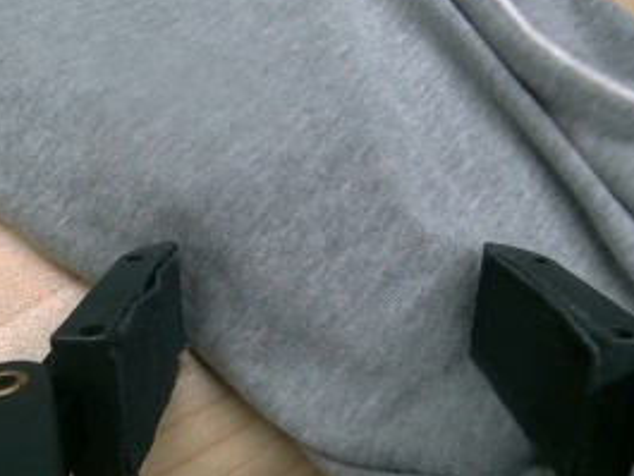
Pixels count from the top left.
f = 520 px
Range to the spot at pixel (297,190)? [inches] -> 3.9 in
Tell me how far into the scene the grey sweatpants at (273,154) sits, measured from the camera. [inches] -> 3.9 in
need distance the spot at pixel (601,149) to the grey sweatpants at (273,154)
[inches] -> 3.0 in
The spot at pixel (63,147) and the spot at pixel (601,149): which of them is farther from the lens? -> The spot at pixel (601,149)
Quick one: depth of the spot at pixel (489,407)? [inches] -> 3.5 in
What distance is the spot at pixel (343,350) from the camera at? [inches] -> 3.5 in
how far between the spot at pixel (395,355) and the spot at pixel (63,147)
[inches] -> 2.8 in
